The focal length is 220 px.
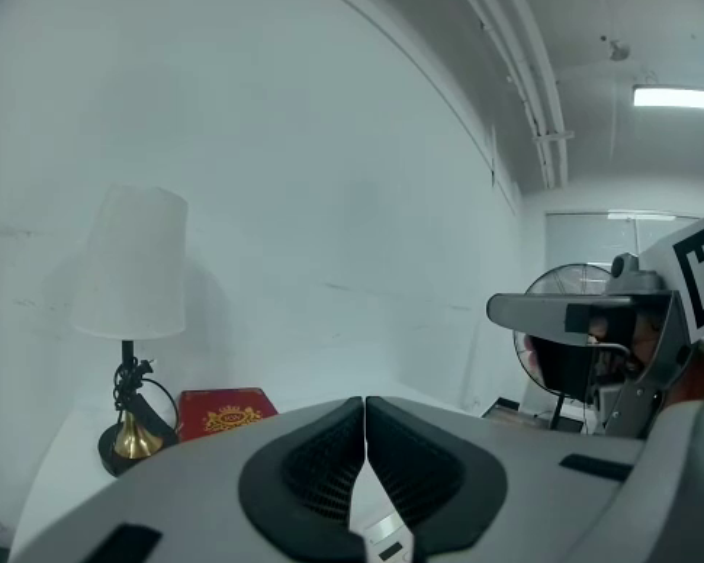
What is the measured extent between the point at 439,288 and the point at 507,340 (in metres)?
1.59

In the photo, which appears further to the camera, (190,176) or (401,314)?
(401,314)

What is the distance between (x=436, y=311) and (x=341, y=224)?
57.1cm

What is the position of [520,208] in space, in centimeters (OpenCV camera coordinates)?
(179.7, -81.4, 195.5)

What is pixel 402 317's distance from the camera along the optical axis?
738 mm

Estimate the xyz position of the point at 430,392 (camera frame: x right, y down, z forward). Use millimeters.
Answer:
(367, 520, 918)

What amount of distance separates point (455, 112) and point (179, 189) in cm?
130.5

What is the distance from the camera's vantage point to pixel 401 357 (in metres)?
0.75

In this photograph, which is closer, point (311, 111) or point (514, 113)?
point (311, 111)

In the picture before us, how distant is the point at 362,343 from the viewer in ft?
2.05

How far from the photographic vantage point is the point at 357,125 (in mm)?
570

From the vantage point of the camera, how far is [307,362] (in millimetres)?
514

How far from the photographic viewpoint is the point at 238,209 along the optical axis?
15.77 inches

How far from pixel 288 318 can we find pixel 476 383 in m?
1.53

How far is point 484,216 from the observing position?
1.21 metres

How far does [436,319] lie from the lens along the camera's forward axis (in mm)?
889

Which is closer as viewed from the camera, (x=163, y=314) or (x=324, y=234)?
(x=163, y=314)

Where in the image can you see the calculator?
(378,543)
